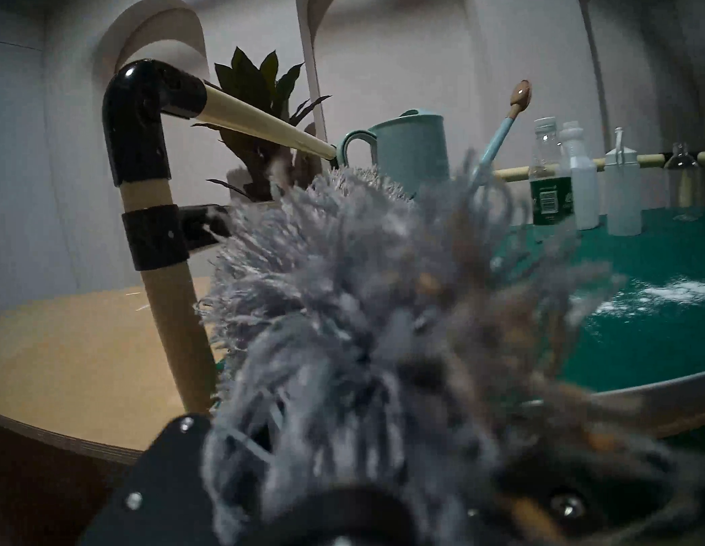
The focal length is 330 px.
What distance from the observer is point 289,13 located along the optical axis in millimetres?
1365

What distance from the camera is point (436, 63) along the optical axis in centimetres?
149.9

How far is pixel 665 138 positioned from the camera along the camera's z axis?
1.382 meters

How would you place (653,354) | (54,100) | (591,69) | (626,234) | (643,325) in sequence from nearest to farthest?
1. (653,354)
2. (643,325)
3. (626,234)
4. (591,69)
5. (54,100)

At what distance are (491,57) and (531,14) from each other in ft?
0.930

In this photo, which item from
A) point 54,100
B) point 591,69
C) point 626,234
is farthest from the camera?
point 54,100

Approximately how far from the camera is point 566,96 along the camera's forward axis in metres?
1.282

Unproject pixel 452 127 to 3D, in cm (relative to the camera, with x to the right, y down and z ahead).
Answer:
(49.5, -72.3, 155.8)

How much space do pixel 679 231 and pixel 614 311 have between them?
359 mm

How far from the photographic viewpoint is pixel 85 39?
1.502 m

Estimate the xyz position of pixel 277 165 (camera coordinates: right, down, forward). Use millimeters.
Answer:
(-330, -472, 1413)

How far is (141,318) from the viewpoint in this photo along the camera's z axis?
1.763ft

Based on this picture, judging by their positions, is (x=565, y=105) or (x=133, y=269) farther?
(x=133, y=269)

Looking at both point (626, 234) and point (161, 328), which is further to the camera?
point (626, 234)

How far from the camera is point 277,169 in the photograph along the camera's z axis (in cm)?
141.3

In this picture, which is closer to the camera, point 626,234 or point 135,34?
point 626,234

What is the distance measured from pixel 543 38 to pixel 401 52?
0.663 metres

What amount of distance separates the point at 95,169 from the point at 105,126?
6.836ft

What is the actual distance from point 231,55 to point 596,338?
1.817 m

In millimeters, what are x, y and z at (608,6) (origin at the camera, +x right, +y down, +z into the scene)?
(1331, -1391, 1274)

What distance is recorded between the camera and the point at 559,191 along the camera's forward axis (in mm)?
437

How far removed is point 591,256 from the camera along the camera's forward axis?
0.374m

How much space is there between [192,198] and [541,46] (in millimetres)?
1931
